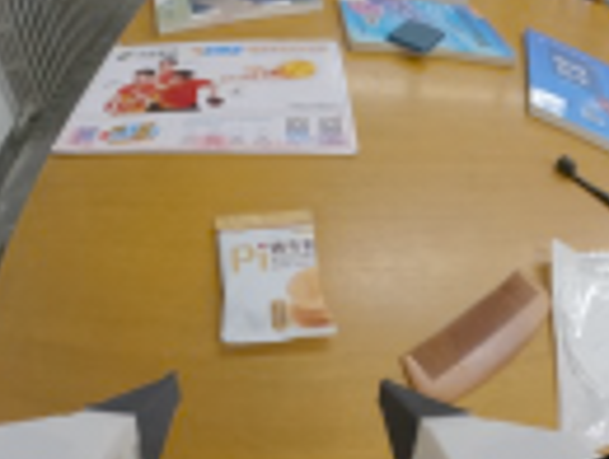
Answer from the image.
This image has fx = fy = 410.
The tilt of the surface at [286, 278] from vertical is 86°.
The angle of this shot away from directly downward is 36°.
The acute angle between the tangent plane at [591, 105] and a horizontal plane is 1°.
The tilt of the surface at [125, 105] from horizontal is 0°.
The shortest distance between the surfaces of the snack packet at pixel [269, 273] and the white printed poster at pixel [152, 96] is 8.6 centimeters.
